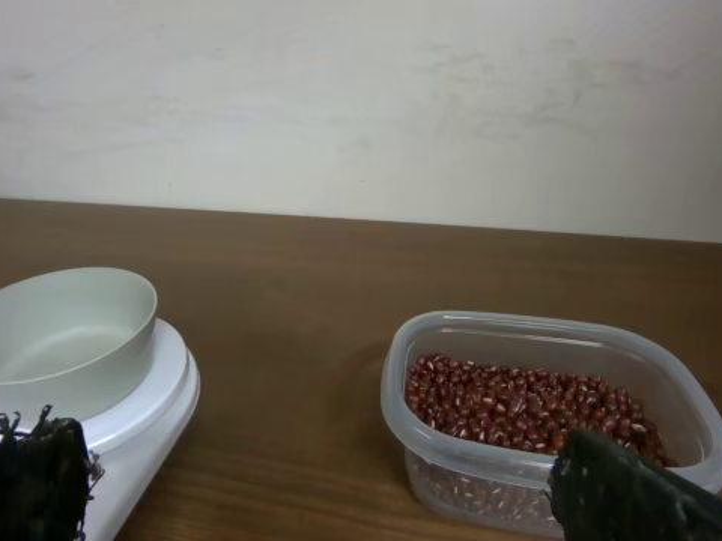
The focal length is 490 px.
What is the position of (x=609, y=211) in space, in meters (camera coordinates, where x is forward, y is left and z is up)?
(0.590, -0.291, 0.070)

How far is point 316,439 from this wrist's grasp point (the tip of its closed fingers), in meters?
0.235

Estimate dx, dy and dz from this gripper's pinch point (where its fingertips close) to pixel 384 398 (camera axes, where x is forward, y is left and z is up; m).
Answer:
(0.157, -0.018, -0.031)

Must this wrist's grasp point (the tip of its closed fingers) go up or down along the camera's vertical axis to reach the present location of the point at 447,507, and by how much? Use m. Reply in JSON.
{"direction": "down", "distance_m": 0.092}

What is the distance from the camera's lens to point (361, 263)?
1.734 ft

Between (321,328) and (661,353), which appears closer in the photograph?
(661,353)

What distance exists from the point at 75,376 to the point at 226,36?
1.453 ft

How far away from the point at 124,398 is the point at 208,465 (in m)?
0.065

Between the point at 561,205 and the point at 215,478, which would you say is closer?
the point at 215,478

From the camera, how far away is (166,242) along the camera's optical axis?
56.3 centimetres

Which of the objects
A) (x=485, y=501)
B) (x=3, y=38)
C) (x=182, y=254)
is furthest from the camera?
(x=3, y=38)

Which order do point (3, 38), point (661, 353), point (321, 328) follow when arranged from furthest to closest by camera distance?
1. point (3, 38)
2. point (321, 328)
3. point (661, 353)

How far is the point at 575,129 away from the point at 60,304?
0.529m

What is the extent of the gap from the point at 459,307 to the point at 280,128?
1.015 ft

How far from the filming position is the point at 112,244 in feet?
1.827

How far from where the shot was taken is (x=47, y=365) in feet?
1.023

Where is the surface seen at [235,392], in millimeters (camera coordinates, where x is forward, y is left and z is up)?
(351, 92, -89)

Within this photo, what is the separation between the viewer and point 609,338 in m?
0.300

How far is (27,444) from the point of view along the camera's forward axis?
0.076 m

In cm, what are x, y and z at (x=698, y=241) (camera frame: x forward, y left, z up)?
(59.5, -39.4, 3.4)

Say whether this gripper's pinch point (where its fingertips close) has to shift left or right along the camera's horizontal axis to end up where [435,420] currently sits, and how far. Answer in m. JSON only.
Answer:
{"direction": "right", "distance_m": 0.046}

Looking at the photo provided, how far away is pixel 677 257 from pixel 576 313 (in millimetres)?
192

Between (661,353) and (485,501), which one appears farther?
(661,353)

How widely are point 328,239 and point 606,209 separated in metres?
0.328

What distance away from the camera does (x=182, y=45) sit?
0.555m

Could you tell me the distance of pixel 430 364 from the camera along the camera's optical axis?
30.5 cm

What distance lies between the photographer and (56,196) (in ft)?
2.206
